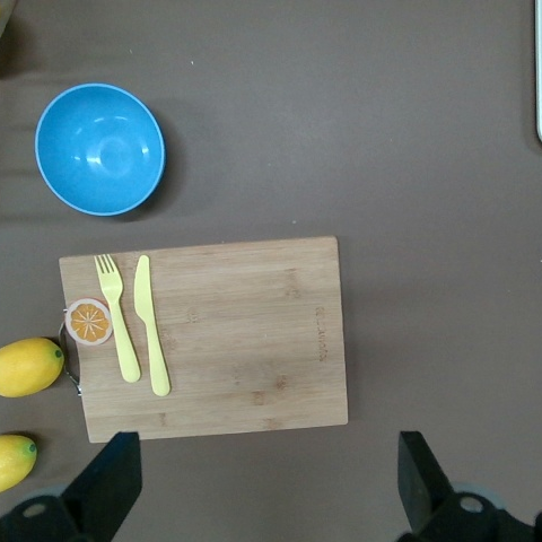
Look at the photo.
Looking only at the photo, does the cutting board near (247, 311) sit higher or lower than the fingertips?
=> The cutting board near (247, 311) is higher in the photo.
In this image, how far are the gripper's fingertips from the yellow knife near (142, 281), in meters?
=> Around 0.398 m, I'd say.
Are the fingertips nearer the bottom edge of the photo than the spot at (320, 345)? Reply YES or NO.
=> YES.
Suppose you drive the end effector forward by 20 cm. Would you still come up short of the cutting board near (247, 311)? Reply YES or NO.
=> YES
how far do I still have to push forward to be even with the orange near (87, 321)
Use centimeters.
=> 35.7 cm more.
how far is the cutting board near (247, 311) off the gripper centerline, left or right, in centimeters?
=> For the cutting board near (247, 311): 5.1 cm left.
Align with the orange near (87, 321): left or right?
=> I'm going with left.
